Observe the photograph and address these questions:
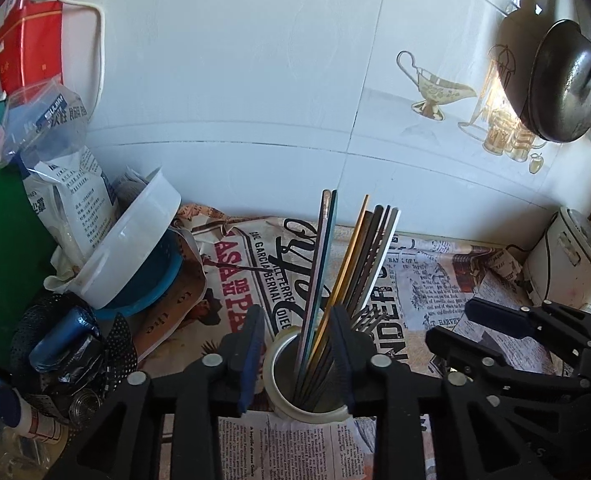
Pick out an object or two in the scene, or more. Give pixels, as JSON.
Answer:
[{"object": "fork", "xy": [367, 318]}, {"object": "white appliance", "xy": [569, 267]}, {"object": "white cup", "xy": [285, 392]}, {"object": "perforated basket", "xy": [72, 354]}, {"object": "pan", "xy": [560, 79]}]

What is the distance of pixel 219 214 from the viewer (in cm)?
36.5

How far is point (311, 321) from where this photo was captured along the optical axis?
8.40 inches

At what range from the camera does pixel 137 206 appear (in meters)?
0.20

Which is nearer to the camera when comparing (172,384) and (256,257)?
(172,384)

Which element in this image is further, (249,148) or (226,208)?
(226,208)

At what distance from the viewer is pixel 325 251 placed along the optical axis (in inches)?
8.13

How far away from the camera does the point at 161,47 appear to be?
0.681 ft

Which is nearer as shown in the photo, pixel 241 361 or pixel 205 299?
pixel 241 361

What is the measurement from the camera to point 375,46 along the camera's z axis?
0.22 metres

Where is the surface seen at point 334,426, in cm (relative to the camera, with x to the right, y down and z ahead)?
(4.4, 20.9, 23.1)

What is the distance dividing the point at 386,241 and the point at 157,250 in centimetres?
27.0

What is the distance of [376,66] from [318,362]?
0.33 m

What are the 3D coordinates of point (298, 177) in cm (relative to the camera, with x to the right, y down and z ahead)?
(0.4, -8.8, 35.1)

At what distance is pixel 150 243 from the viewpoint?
0.711 feet

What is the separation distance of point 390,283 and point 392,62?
1.066 feet

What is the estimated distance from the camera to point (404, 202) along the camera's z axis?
381 millimetres

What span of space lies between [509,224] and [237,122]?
1.833ft
